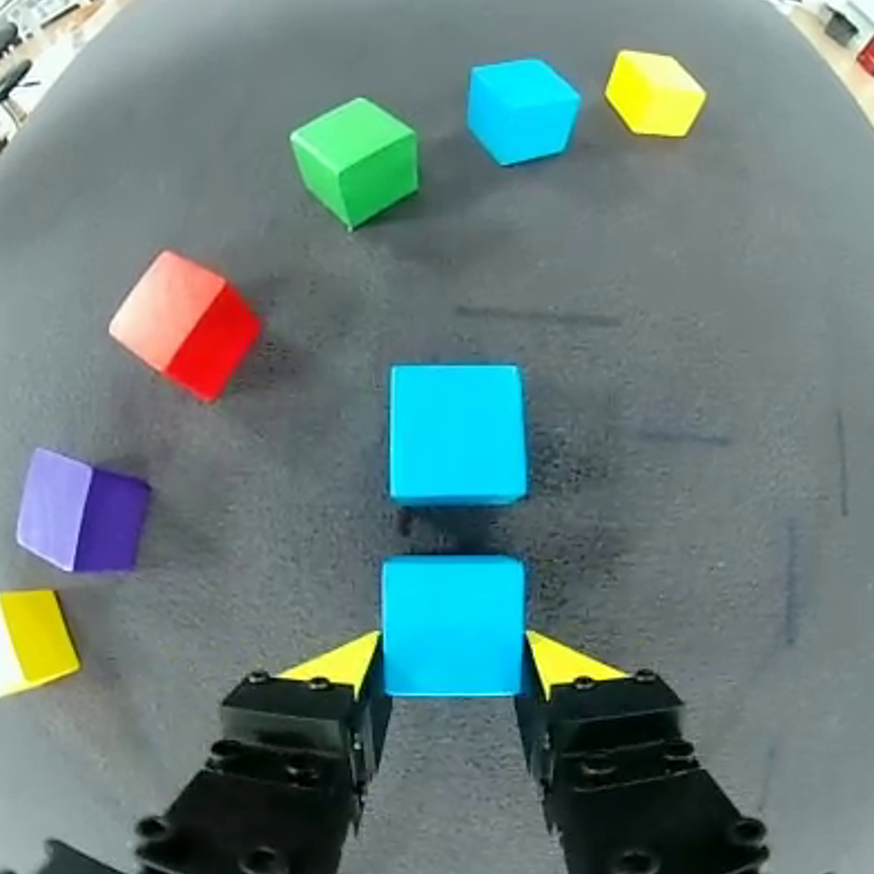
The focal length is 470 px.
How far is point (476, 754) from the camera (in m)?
0.120
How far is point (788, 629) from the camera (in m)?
0.130
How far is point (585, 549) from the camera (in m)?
0.131
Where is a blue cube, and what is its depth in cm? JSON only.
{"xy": [451, 625], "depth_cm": 9.4}
